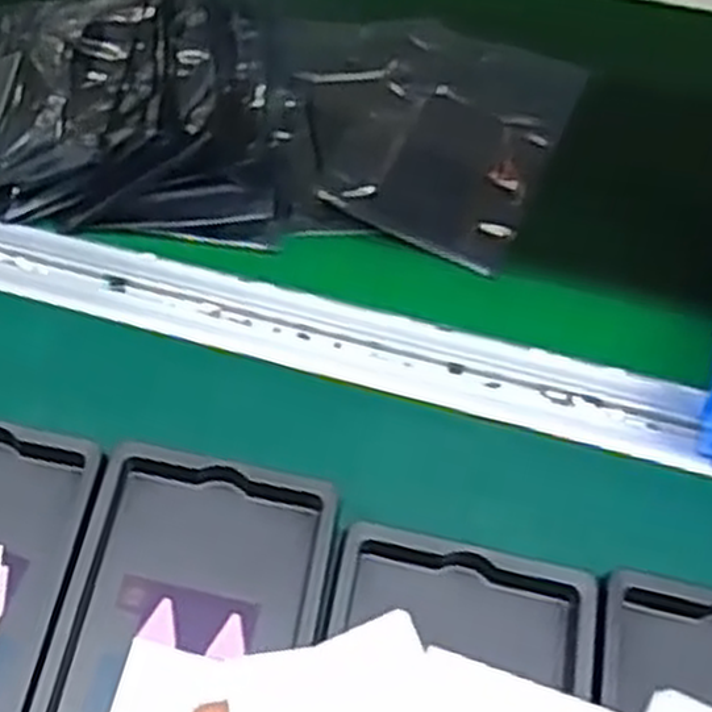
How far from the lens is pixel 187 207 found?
488 millimetres

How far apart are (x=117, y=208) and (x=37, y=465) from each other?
13.6 cm

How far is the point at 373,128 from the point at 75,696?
12.50 inches

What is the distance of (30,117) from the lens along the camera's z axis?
491mm

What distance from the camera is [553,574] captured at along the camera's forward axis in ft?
1.30

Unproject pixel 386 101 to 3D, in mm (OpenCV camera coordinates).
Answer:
(13, -130, 551)

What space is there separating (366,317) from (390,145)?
0.10 meters

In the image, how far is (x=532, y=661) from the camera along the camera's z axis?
394 mm

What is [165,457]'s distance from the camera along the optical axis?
16.14 inches

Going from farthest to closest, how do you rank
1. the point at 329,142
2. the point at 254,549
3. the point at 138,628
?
the point at 329,142
the point at 254,549
the point at 138,628

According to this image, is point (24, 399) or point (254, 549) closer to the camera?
point (254, 549)

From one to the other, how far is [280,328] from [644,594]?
0.604ft

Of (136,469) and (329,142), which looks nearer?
(136,469)

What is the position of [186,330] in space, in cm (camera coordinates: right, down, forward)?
(-7.9, -1.2, 47.3)

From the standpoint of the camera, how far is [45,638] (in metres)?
0.35

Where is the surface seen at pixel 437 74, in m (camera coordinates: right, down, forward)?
(0.039, -0.146, 0.565)

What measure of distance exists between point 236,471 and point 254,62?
8.92 inches

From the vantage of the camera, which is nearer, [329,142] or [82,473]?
[82,473]

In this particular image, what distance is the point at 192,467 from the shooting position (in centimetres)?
40.8

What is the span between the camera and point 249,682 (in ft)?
0.96

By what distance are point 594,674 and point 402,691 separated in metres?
0.10

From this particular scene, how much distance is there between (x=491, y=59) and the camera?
0.57m

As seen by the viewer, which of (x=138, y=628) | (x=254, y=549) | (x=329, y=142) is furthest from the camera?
(x=329, y=142)
